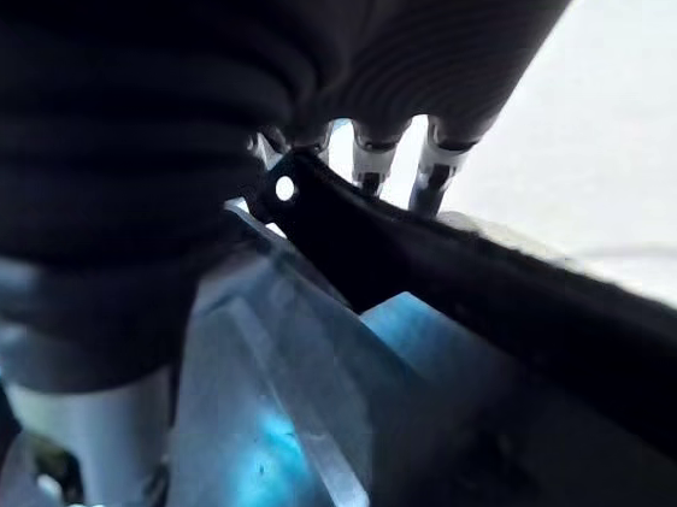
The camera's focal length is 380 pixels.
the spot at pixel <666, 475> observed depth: 2.4 in
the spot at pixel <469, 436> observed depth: 3.2 in
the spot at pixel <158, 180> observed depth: 1.7 in
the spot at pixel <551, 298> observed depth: 2.6 in
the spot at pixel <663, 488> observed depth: 2.4 in
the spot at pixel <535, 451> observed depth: 2.9 in
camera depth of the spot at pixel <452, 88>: 3.0 in
